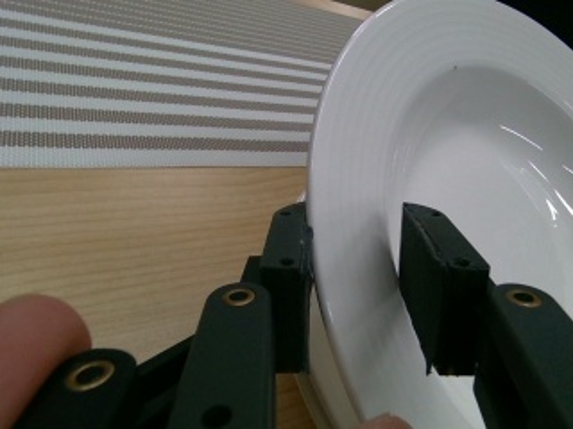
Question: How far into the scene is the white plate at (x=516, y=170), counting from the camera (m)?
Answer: That's 0.178 m.

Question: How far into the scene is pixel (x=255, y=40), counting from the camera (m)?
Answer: That's 0.364 m.

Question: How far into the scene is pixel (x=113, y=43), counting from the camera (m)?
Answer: That's 0.280 m.

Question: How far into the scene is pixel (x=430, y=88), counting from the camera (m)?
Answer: That's 0.144 m.

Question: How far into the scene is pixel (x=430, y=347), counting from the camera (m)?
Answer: That's 0.077 m.

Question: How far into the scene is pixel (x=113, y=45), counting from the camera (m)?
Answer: That's 0.279 m.

